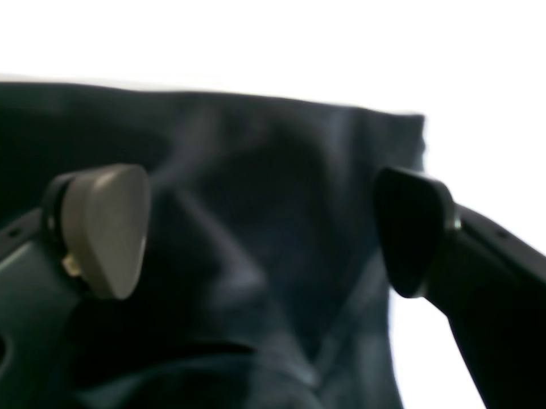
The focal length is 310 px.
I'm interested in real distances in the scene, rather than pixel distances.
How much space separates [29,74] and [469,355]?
0.616 feet

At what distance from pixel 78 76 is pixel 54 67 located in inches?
0.51

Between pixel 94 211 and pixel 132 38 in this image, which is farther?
pixel 132 38

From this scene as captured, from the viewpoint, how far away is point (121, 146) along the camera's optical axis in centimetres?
10.9

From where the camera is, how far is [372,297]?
0.415ft

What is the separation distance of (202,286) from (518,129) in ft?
0.580

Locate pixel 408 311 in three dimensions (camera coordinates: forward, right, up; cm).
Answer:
(16.3, 6.9, -5.5)

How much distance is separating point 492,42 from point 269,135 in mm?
134

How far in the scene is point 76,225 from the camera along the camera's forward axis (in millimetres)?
61

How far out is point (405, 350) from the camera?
168 mm

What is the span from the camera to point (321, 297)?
0.123m

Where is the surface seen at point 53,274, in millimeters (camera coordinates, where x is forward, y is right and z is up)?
(62, -45, -14)

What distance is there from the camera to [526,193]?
170 mm

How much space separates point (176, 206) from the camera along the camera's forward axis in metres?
0.111

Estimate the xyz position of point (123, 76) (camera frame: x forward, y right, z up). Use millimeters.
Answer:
(138, -68, 58)

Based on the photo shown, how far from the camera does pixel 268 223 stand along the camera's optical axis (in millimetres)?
119

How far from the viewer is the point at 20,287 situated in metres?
0.055

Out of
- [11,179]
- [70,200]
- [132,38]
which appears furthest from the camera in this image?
[132,38]

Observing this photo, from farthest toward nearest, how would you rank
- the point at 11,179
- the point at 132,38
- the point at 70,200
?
the point at 132,38 > the point at 11,179 > the point at 70,200

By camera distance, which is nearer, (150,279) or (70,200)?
(70,200)

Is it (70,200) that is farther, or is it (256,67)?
(256,67)

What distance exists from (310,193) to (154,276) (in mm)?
64

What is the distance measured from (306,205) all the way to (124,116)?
0.243 ft
